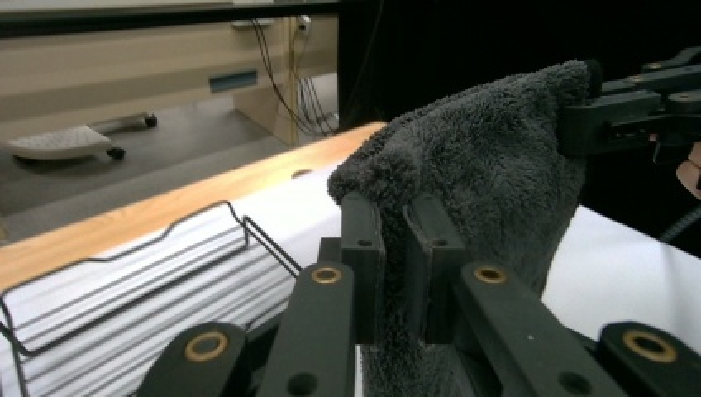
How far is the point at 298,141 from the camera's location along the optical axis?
1.830 m

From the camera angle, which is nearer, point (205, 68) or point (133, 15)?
point (133, 15)

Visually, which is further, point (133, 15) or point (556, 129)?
point (133, 15)

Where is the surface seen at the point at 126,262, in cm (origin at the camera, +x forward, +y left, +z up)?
(37.1, 23.4, -6.6)

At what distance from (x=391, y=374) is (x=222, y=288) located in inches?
11.28

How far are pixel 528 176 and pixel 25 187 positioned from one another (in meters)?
1.874

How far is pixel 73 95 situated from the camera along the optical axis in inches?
45.56

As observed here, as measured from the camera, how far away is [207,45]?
1.361m

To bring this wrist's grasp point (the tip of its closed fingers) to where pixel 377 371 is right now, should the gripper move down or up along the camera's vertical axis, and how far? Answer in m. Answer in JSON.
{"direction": "down", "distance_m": 0.041}

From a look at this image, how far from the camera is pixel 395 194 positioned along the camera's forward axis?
0.315 ft

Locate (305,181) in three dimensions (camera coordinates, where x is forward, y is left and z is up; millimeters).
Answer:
(514, 66, 25)

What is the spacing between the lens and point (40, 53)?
3.471ft

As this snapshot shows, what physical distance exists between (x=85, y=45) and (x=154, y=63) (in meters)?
0.204

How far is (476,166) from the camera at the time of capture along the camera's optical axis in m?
0.131

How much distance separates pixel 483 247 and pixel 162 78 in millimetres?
1467

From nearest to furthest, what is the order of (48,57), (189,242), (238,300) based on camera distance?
(238,300), (189,242), (48,57)

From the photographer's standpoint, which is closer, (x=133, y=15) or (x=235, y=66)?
(x=133, y=15)

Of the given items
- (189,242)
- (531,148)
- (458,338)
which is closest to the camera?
(458,338)

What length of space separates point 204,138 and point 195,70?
0.530 metres

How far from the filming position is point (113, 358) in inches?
11.37

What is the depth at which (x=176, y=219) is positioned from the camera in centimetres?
45.4

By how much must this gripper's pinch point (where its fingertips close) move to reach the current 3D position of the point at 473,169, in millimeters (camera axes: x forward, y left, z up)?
(16, -35, 18)

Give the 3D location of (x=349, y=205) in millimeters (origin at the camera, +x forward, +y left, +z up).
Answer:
(94, 0, -2)

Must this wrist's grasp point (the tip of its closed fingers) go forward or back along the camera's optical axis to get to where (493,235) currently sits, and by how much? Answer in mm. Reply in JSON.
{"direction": "forward", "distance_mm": 25}

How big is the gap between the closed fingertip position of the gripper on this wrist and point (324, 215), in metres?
0.342

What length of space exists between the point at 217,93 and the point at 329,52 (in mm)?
552

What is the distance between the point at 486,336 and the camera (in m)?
0.057
